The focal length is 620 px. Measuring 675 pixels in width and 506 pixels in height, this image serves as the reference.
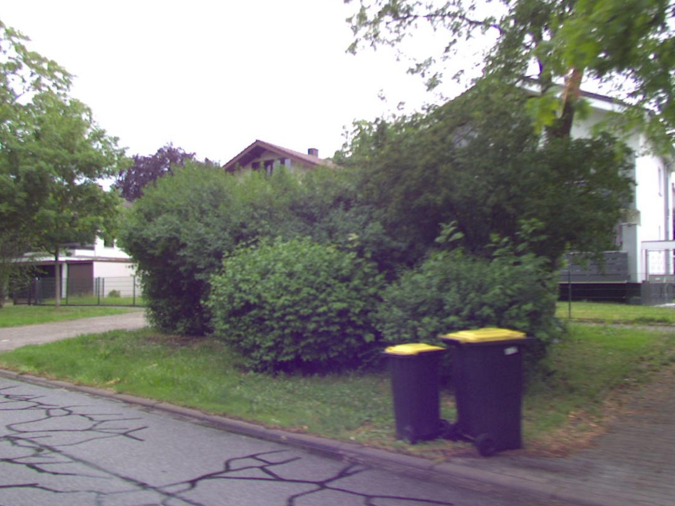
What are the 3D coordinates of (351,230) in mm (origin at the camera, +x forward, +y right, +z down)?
(9412, 198, -326)

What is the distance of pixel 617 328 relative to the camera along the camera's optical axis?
14134 mm

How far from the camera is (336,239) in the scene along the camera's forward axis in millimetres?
9688

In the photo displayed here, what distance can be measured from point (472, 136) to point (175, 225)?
5.70m

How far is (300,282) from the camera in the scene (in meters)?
8.68

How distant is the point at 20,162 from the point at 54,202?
6.03 feet

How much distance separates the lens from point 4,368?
10.9m

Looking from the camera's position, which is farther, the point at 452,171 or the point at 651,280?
the point at 651,280

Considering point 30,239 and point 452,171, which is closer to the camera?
point 452,171

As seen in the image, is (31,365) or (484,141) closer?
(484,141)

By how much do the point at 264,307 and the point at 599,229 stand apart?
18.2 feet

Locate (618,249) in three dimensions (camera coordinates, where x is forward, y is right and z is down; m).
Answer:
(9.60, 4.24, -0.04)

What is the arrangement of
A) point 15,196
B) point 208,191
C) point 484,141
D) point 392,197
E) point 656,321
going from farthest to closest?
point 15,196 > point 656,321 > point 208,191 > point 392,197 > point 484,141

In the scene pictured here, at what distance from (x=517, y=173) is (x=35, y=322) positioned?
17828 millimetres

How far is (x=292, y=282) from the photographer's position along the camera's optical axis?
883 cm

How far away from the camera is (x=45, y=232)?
2719 cm

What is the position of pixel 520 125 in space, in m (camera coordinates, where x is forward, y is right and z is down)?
(10.08, 2.91, -1.97)

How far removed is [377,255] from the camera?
30.7 feet

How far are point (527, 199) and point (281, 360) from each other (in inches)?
169

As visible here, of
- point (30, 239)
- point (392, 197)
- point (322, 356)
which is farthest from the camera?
point (30, 239)

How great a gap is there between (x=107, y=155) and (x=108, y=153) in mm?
169

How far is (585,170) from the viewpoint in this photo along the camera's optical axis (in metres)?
10.8

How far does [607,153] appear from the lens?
10.6 metres
